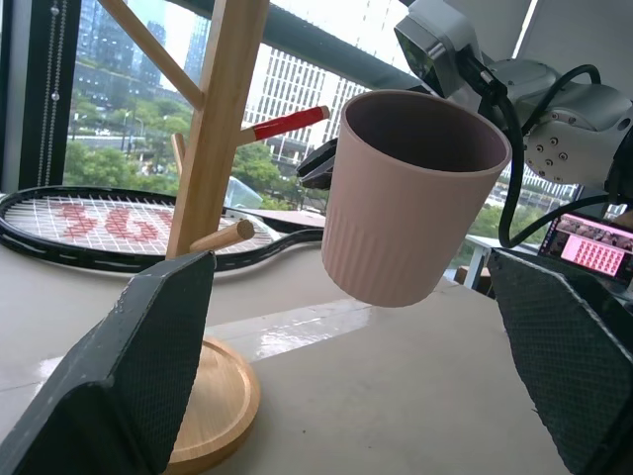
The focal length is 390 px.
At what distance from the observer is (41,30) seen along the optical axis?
59.7 cm

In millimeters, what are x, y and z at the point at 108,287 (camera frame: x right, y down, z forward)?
(-195, 47, 358)

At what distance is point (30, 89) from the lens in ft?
2.020

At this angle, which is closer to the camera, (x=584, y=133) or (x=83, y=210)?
(x=584, y=133)

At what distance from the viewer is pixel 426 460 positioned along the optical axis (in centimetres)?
25.6

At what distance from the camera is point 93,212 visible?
1.621 feet

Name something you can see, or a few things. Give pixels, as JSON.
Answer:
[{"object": "mug", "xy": [406, 198]}]

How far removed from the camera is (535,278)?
0.078 metres

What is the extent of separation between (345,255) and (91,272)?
292 millimetres

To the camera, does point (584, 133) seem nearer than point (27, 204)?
Yes

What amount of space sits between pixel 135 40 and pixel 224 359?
0.692 feet

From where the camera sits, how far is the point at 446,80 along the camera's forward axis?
0.835ft

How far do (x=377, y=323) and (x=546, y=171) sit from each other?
0.763 ft

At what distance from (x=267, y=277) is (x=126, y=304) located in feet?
1.362

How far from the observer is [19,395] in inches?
8.56

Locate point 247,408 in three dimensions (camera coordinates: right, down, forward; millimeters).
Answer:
(-44, 108, 243)

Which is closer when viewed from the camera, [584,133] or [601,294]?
[601,294]

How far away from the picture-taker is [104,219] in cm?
48.4
